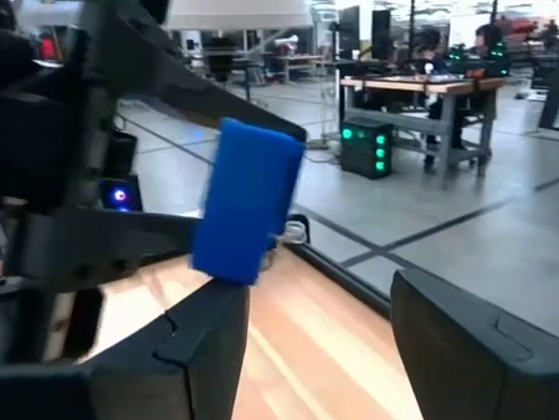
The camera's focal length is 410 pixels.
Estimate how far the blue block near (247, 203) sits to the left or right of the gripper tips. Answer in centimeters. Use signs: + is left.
1.9
